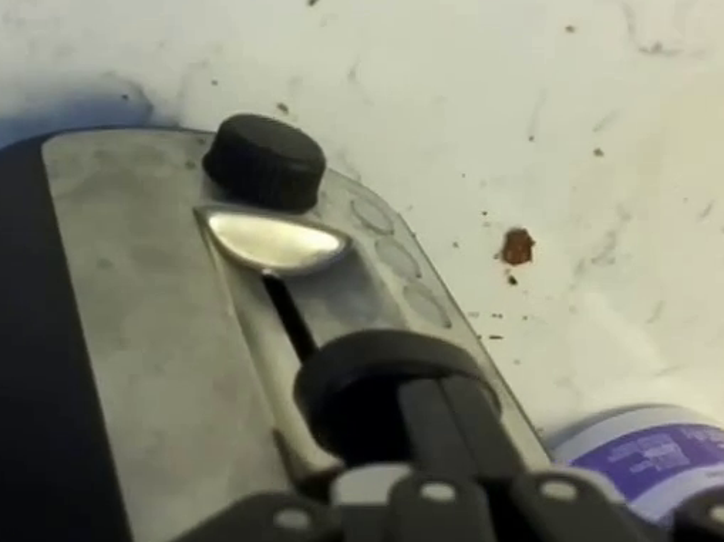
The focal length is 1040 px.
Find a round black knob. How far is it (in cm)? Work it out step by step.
Location: (263, 162)
Edge pixels: (209, 146), (322, 180)
Size in the image = sqrt((322 - 209)^2 + (180 - 146)^2) = 118 px
Physical size ≈ 2.8 cm
Depth = focal length * physical size / size in the image = 1040 * 2.8 / 118 = 24.7 cm
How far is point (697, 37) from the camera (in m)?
0.304
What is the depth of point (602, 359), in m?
0.375
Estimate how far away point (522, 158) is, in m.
0.314
